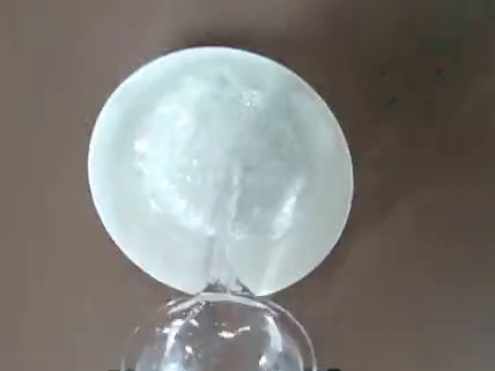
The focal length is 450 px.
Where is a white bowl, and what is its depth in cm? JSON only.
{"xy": [215, 145], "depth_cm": 21.1}
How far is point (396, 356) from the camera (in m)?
0.294
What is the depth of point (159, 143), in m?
0.219
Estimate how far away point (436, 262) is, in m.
0.258
